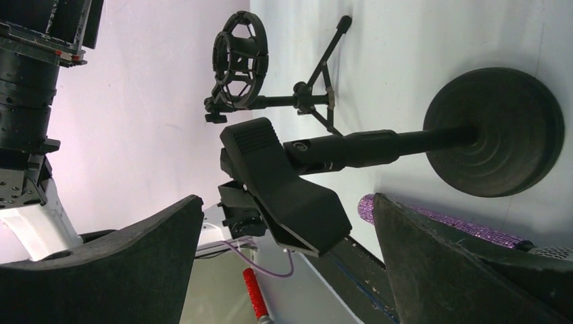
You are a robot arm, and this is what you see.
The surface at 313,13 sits 47.4 centimeters from the camera.
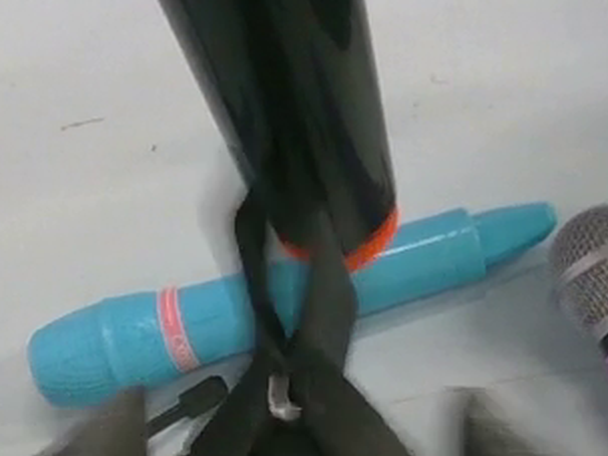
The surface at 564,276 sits 34.3 centimeters from the camera.
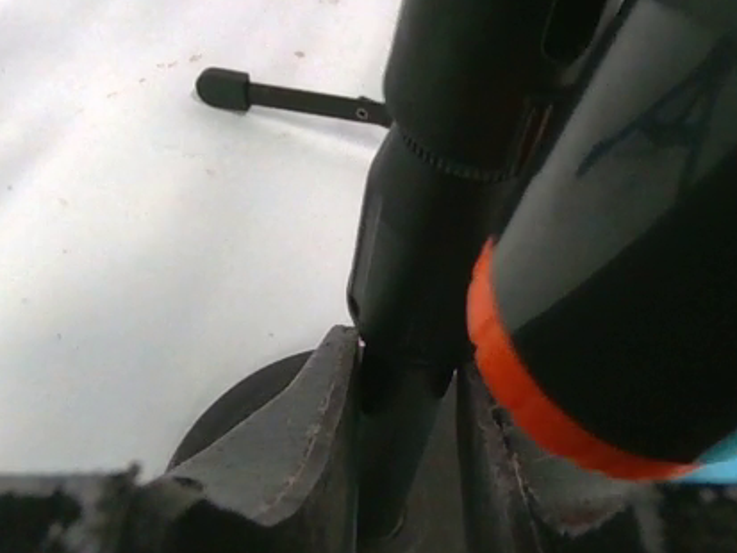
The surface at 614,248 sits 6.3 centimeters from the camera.
